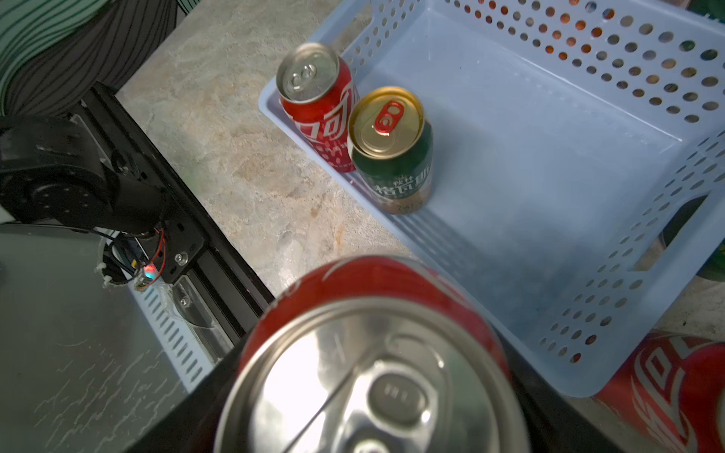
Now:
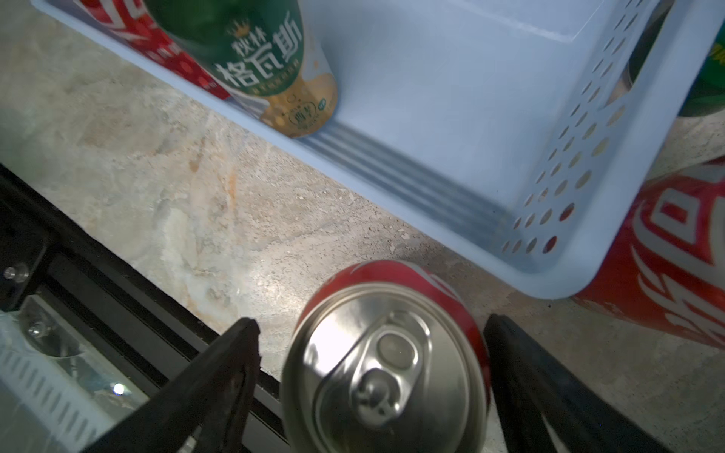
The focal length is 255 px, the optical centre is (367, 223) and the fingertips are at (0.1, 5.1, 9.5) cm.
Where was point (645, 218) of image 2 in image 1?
[642, 361]
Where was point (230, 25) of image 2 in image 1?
[398, 176]
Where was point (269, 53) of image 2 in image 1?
[409, 184]
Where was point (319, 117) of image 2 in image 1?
[417, 207]
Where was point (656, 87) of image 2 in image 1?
[668, 273]
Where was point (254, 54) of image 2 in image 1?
[401, 185]
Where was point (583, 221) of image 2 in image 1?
[600, 350]
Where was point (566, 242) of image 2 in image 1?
[586, 360]
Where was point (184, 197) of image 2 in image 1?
[303, 234]
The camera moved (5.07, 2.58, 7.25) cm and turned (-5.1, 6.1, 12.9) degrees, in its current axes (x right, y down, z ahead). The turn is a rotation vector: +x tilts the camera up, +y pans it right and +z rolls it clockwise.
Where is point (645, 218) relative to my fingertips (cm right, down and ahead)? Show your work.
Match in image 1: (642, 361)
Lens distortion: small, but non-square pixels can throw off triangulation
Estimated depth ≈ 9.4 cm
Right of the camera = (x − centre x) × depth / focal length = (645 − 367) × 9.4 / 255 = 10.2 cm
Down from the camera = (y − centre y) × depth / focal length = (218 − 223) × 9.4 / 255 = -0.2 cm
Offset = (right, down, depth) − fingertips = (10.2, -0.2, 9.4) − (0.1, 5.1, 9.5) = (10.1, -5.3, -0.1) cm
If I closed now, would that point be between the fingertips? no
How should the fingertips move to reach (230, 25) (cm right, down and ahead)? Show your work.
Match in image 1: (398, 176)
Lens distortion: small
Corrected for the turn = (398, 176) rotated by (5.1, -6.1, -12.9) degrees = (357, 150)
Disparity in x = 357 − 230 = 127 px
Pixels from centre = 357 − 367 = -10 px
Depth = (focal length × move right − pixels from centre × move ahead) / disparity = (255 × 5.07 − (-10) × 7.25) / 127 = (1292.85 − (-72.5)) / 127 = 1365.35 / 127 = 10.8 cm
Right of the camera ≈ -5.9 cm
Down from the camera ≈ -7.9 cm
Offset = (right, down, depth) − fingertips = (-5.9, -7.9, 10.8) − (0.1, 5.1, 9.5) = (-6.0, -13.0, 1.3) cm
If I closed now, would that point be between the fingertips? no
